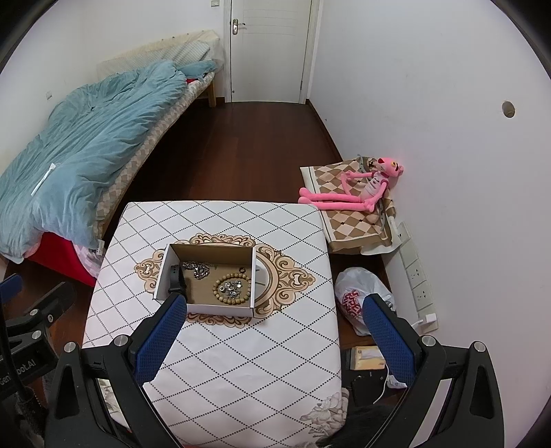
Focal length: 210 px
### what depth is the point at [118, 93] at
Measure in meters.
about 1.100 meters

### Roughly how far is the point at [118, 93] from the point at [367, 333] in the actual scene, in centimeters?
about 231.8 centimeters

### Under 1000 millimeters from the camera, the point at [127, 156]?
yes

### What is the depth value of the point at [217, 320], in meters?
about 0.376 meters

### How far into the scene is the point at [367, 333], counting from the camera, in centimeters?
about 73.8 centimeters

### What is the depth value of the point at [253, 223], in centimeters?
about 51.8 centimeters

